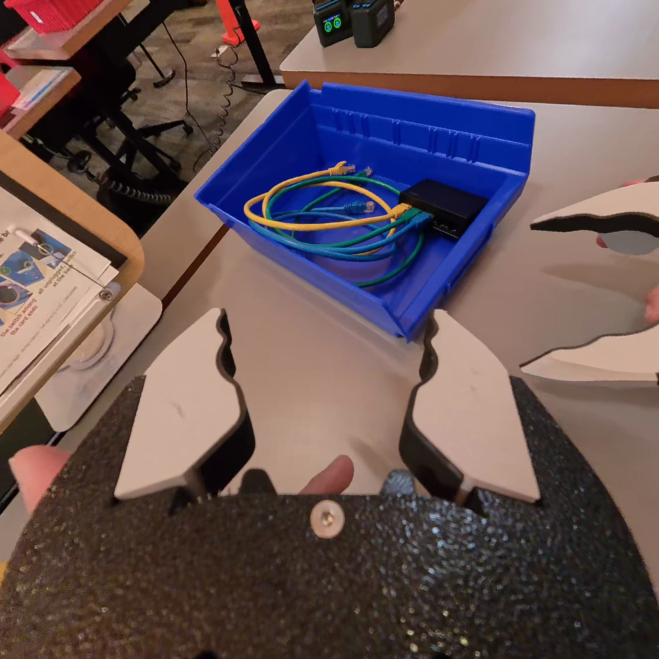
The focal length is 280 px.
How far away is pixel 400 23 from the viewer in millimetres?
501

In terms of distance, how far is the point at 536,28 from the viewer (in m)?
0.392

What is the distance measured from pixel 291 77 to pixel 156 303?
1.733 feet

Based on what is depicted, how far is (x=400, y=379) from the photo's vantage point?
10.97 inches

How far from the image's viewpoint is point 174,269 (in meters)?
0.449

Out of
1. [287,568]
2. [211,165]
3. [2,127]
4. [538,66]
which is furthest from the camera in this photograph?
[2,127]

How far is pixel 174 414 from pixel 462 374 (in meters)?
0.083

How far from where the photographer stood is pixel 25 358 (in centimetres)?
28.5

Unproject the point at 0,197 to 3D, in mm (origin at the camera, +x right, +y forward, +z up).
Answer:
(-308, 259, 124)

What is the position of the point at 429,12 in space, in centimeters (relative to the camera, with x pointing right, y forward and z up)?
(17.6, 48.6, 55.7)

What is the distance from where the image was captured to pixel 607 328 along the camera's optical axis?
24.3 centimetres

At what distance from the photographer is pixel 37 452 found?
98 mm

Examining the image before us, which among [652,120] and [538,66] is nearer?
[652,120]

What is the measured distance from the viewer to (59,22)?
3.457 ft

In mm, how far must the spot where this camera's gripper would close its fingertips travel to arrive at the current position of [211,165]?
551

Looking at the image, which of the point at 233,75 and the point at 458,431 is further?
the point at 233,75

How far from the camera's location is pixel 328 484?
6.28 inches

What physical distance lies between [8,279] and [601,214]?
1.627 feet

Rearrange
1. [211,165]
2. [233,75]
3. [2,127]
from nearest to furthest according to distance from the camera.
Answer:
[211,165], [2,127], [233,75]

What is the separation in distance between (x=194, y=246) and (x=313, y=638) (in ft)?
1.663

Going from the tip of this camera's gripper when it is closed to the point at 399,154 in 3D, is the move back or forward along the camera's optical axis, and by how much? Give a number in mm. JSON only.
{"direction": "forward", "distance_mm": 198}

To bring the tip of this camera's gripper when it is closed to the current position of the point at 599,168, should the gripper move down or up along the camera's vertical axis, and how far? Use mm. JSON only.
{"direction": "up", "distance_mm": 165}

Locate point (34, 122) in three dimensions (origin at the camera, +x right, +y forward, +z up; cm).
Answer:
(-109.5, 102.6, 76.9)

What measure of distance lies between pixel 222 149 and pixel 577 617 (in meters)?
0.697

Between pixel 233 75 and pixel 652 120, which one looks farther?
pixel 233 75

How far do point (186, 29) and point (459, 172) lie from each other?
4508 mm

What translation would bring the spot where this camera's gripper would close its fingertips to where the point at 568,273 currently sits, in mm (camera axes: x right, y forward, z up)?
(234, 126, 44)
